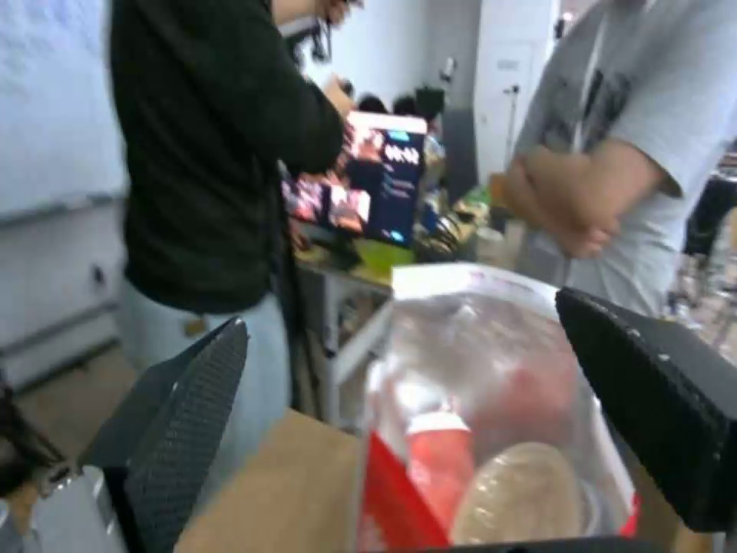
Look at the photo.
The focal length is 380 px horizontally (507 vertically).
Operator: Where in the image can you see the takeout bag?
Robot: (491, 415)
